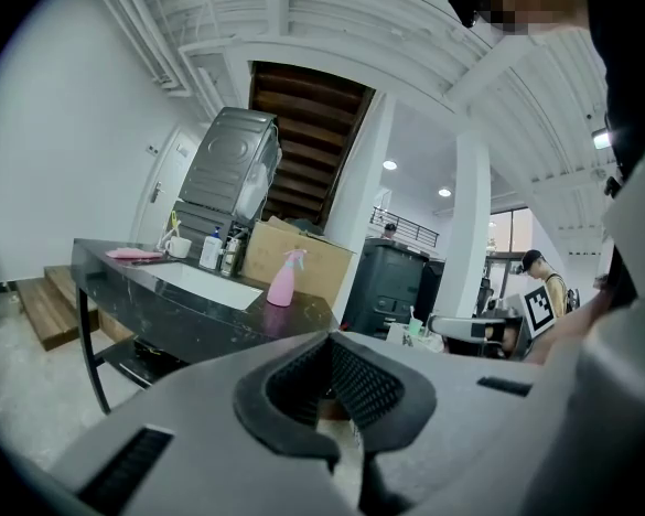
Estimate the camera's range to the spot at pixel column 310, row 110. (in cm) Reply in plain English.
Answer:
In camera coordinates, the spot at pixel column 310, row 110 has a depth of 145 cm.
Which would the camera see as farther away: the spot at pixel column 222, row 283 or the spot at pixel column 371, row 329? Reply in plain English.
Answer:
Between the spot at pixel column 222, row 283 and the spot at pixel column 371, row 329, the object deeper in the scene is the spot at pixel column 371, row 329.
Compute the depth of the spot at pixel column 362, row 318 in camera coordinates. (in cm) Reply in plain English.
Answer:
The spot at pixel column 362, row 318 has a depth from the camera of 121 cm.
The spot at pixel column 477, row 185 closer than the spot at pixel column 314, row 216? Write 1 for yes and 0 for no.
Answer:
1
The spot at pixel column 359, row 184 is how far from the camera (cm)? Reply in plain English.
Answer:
In camera coordinates, the spot at pixel column 359, row 184 has a depth of 126 cm.
